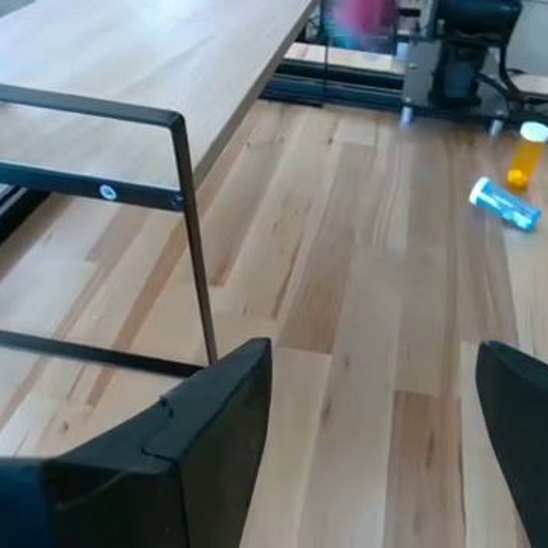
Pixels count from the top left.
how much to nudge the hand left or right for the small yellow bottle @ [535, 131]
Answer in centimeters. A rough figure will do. Right by 18 cm.
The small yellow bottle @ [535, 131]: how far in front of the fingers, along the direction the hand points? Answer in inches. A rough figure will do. 16 in.
